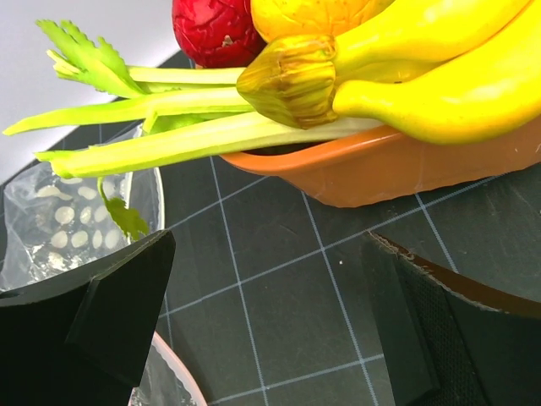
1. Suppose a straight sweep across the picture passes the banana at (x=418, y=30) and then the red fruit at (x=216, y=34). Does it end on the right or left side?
left
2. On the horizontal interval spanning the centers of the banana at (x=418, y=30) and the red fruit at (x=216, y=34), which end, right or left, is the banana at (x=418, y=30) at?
right
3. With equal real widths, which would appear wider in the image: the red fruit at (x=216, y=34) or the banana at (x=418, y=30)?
the banana
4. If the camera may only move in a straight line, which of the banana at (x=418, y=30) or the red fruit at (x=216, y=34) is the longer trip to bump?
the red fruit
